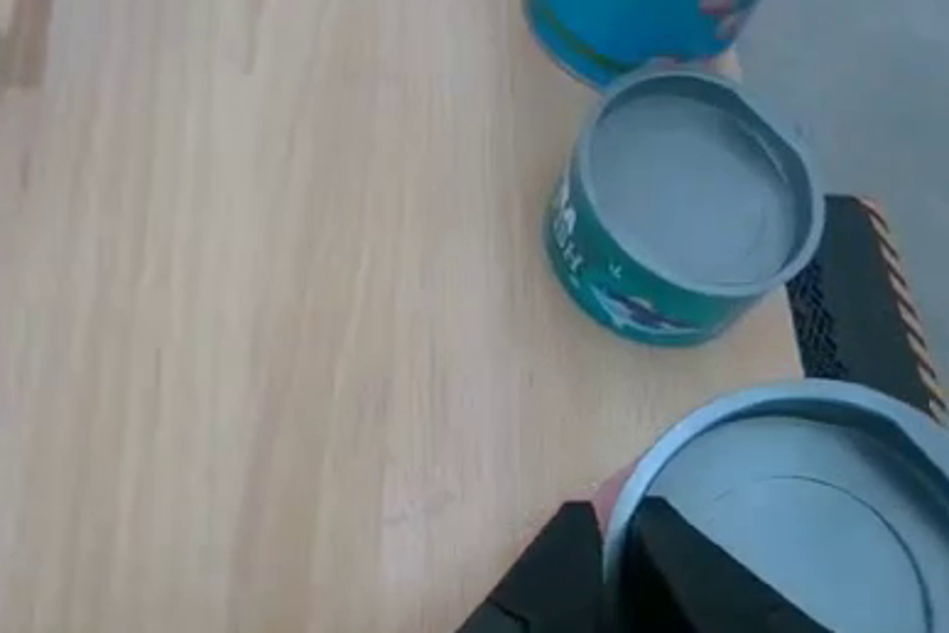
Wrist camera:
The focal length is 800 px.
Say how far the tool tip is from the teal can at (682, 214). Tell me briefly. Answer: The teal can at (682, 214) is 10.7 cm away.
Compute the distance along the gripper's forward axis from the finger tips to the blue-topped can at (628, 13). Tell me briefly. Answer: Estimated 13.8 cm.
Do I correct left or right to get aligned with the blue-topped can at (628, 13)? Tell me briefly. Answer: From what I can see, right.
